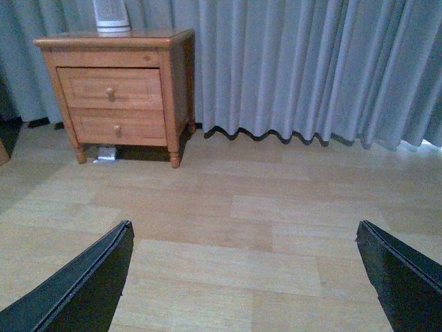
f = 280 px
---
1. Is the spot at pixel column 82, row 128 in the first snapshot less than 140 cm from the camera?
Yes.
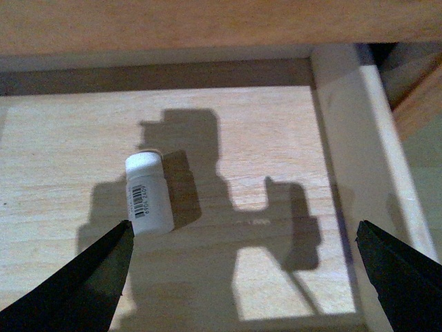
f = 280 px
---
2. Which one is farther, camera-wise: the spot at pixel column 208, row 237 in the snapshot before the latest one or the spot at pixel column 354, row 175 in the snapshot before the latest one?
The spot at pixel column 354, row 175 in the snapshot before the latest one, I'd say.
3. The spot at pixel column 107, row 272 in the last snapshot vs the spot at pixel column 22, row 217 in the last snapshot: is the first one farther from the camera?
No.
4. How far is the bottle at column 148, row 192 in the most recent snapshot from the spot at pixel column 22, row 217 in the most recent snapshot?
Roughly 10.9 cm.
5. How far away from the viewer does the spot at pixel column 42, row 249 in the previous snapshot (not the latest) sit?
It's roughly 78.1 cm from the lens.
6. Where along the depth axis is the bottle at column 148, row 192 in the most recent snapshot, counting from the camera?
It's about 18.9 cm away.
